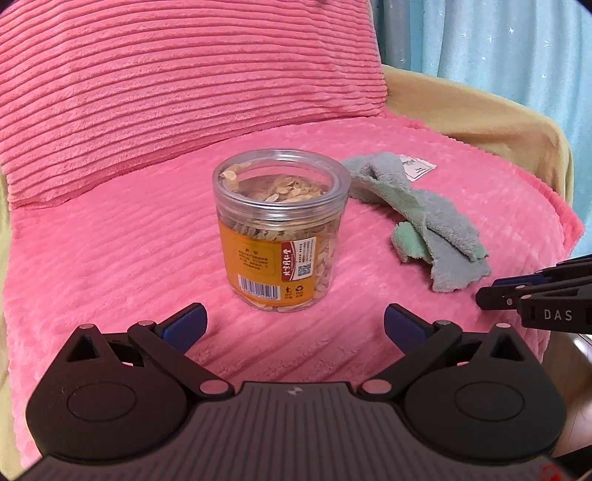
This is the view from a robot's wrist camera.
[INFO] the white label tag at pixel [416, 167] camera range (centimetres): 41
[INFO] the container camera range (centimetres): 15
[INFO] the pink ribbed cushion at pixel [110, 89] camera range (centimetres): 30
[INFO] the pink ribbed blanket at pixel [130, 251] camera range (centimetres): 24
